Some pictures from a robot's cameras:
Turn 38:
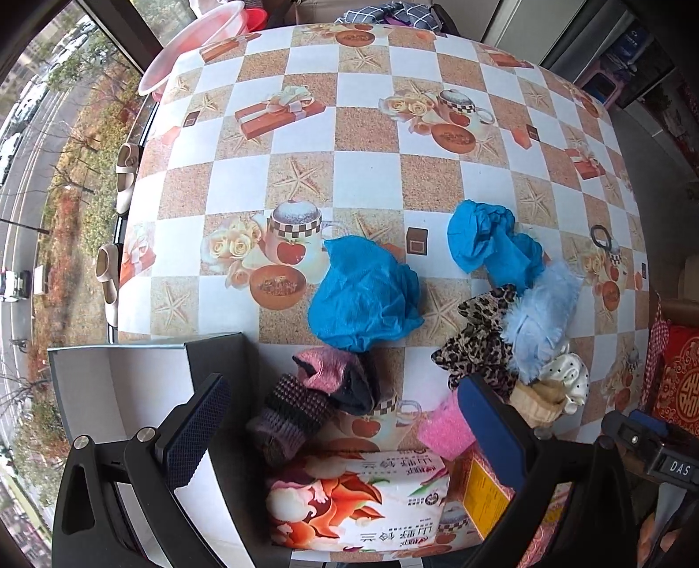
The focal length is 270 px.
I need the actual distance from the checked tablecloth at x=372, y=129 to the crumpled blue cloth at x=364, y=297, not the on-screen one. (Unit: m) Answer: 0.183 metres
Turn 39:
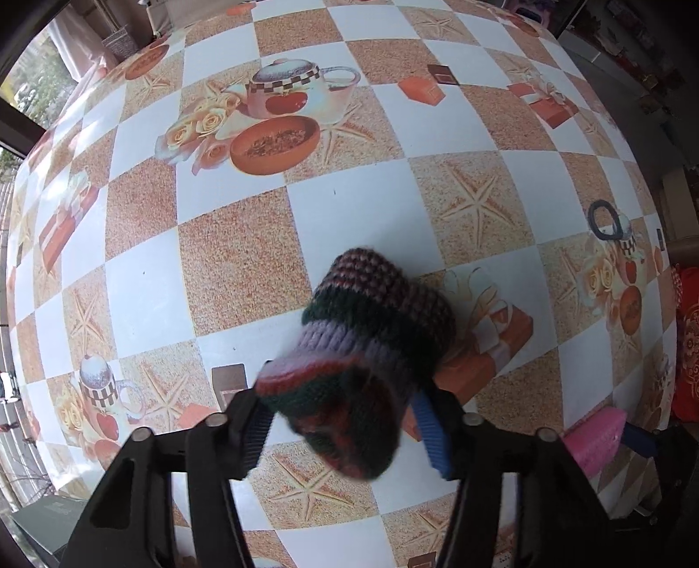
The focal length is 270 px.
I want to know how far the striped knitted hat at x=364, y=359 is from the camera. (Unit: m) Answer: 0.088 metres
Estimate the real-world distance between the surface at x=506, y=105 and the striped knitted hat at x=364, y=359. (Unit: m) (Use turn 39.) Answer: 0.200 metres
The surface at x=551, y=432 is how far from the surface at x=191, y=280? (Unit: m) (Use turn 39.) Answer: 0.168 metres
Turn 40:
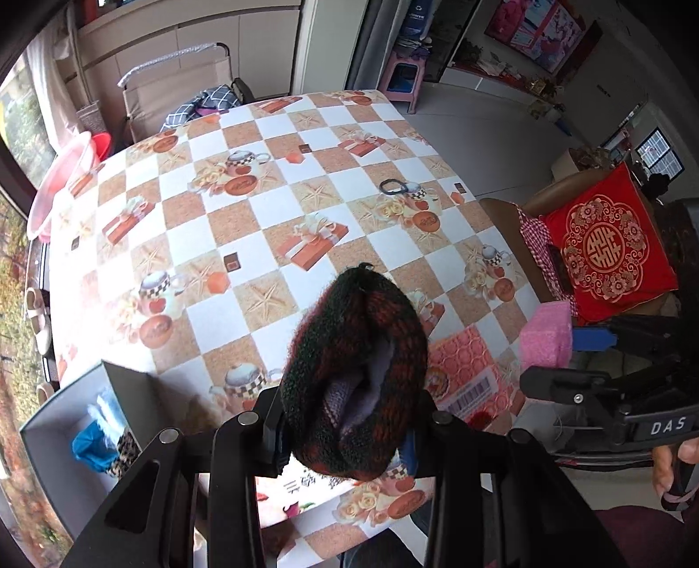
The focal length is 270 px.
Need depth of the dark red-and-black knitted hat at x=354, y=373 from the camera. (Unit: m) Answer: 0.080 metres
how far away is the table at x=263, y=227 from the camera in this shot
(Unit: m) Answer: 0.350 metres
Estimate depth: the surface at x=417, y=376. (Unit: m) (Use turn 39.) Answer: 0.095 metres
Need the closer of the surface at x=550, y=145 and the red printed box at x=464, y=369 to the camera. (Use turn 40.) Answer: The red printed box at x=464, y=369
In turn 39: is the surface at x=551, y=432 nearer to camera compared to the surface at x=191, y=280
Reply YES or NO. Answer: YES
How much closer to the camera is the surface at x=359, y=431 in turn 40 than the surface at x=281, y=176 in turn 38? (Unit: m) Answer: 0.173 metres
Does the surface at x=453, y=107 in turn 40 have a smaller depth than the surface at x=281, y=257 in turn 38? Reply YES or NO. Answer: NO
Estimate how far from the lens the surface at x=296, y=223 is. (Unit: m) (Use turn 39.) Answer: 0.127 metres
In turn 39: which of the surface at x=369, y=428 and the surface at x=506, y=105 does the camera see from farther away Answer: The surface at x=506, y=105
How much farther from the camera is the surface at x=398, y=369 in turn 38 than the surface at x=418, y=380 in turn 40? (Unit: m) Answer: 0.153 metres
